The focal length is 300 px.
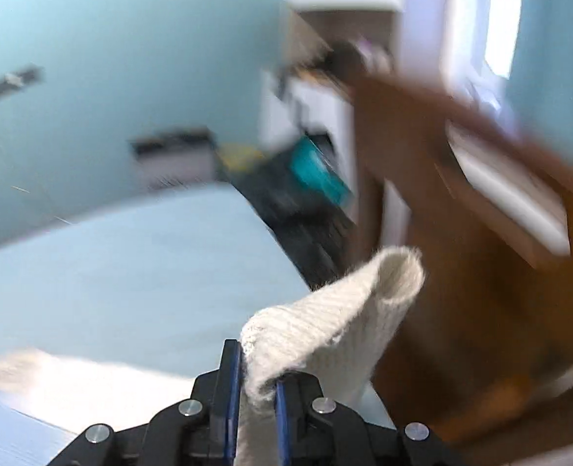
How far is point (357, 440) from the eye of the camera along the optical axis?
0.065 metres

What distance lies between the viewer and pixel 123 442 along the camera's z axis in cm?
6.0

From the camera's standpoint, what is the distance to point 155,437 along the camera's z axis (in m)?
0.060

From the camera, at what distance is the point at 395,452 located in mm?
64

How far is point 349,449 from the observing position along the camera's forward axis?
0.202ft

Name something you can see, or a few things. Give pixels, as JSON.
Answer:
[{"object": "brown wooden chair", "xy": [499, 253]}]
